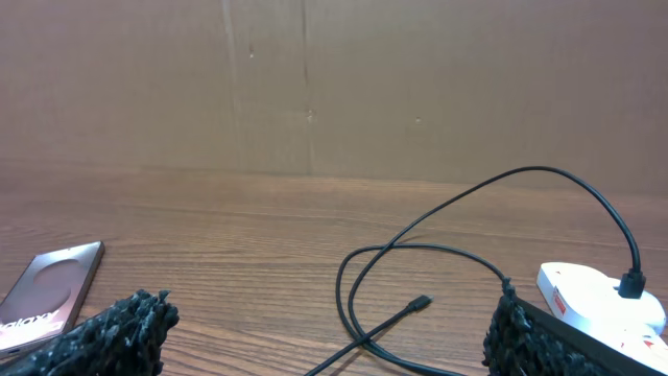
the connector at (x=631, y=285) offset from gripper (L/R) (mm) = 235 to the right
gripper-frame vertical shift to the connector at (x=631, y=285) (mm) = 109 down
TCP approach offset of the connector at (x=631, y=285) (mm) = 137
